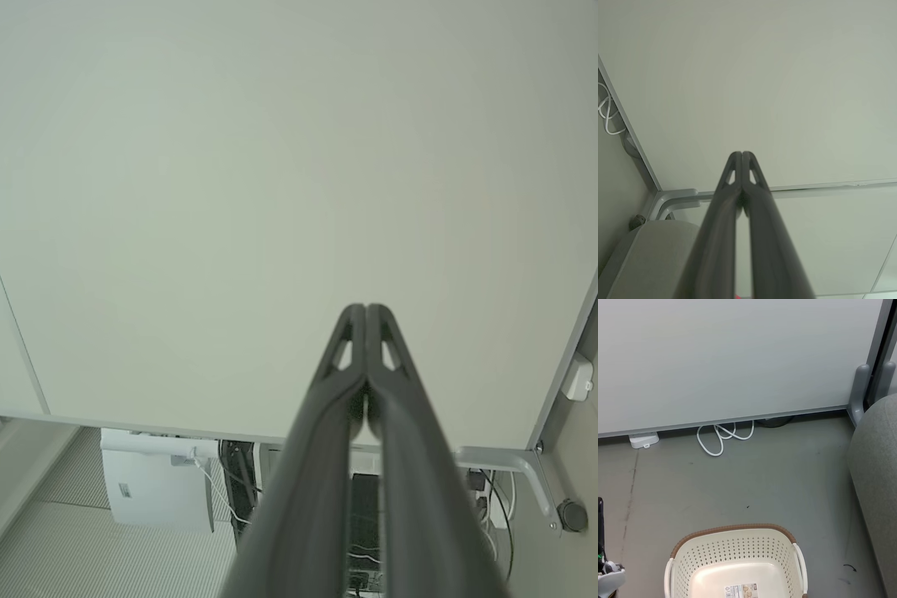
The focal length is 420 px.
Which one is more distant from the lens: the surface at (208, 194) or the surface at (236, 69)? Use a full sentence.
Of the surface at (208, 194) and the surface at (236, 69), the more distant from the viewpoint is the surface at (208, 194).
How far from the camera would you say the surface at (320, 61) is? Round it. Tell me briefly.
The depth of the surface at (320, 61) is 59 cm.
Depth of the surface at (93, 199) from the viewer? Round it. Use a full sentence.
The distance from the camera to the surface at (93, 199) comes out to 76 cm.
